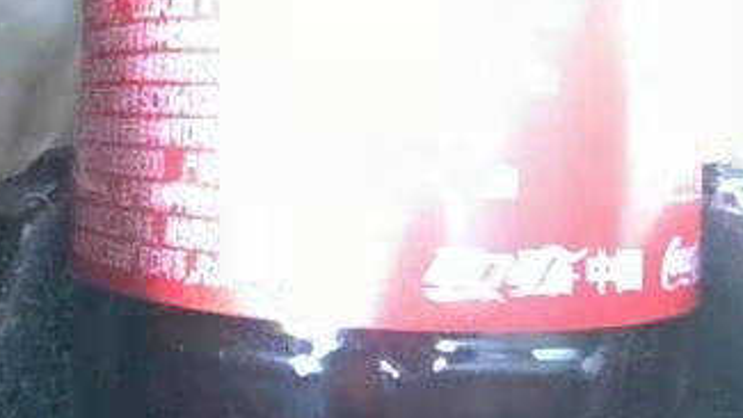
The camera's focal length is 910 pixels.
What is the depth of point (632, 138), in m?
0.07
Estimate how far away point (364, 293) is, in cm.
6.4
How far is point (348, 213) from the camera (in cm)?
6.4
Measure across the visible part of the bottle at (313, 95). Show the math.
True size ≈ 4.8 cm
Opposite edges: (83, 95), (682, 95)
Size in the image = 682 - 83 = 599 px
